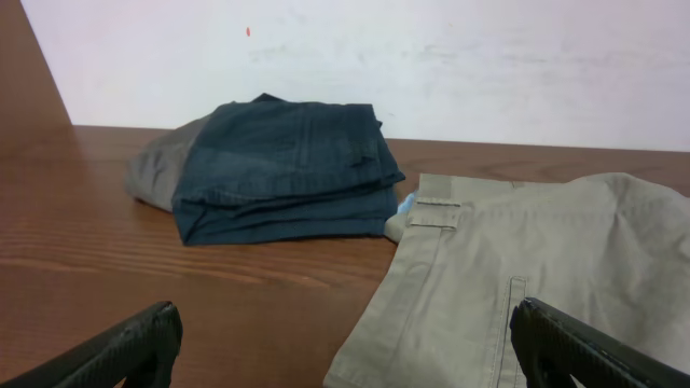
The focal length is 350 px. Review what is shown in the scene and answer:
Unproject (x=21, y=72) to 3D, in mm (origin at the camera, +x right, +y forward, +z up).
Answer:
(-509, 540, 190)

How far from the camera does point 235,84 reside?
576 millimetres

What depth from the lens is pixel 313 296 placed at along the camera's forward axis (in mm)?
310

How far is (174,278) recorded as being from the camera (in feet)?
1.06

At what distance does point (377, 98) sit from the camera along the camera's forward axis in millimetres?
573

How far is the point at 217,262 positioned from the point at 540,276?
0.31m

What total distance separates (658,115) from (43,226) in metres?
0.88

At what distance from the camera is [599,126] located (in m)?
0.58

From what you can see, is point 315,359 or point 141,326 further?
point 315,359

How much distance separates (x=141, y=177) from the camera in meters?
0.41

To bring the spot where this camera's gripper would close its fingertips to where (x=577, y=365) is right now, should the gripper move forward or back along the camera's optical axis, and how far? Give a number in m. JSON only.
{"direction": "back", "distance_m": 0.025}

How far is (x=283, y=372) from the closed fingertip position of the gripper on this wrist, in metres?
0.19

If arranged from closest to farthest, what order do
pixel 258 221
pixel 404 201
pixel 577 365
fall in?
pixel 577 365 < pixel 258 221 < pixel 404 201

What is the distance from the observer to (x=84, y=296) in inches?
11.89

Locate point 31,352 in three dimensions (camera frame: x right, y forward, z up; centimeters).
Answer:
(-23.4, 25.7, -11.7)

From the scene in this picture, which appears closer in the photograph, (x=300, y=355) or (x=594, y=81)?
(x=300, y=355)

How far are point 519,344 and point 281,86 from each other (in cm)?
54.9

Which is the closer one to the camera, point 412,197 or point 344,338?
point 344,338

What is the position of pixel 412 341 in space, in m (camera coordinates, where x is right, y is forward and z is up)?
(0.050, 0.269, -0.113)

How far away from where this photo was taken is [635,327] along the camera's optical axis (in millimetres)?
275

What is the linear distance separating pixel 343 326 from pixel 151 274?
0.19m

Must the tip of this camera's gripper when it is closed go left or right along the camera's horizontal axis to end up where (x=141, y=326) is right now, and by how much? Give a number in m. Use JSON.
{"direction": "left", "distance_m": 0.045}

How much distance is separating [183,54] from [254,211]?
0.35 meters

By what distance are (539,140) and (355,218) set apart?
0.41 meters

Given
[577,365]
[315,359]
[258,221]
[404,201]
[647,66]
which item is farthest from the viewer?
[647,66]

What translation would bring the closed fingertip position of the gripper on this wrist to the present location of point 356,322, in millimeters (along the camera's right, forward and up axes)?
(8, 193, -72)

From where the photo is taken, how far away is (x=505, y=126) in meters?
0.59
